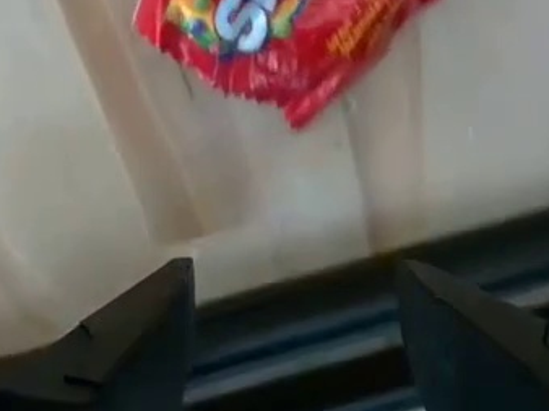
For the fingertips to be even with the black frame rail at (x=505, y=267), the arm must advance 7.4 centimeters.
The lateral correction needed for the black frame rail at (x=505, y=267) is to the right.
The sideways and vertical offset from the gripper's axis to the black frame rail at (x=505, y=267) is 8.3 centimeters right and 3.6 centimeters down.
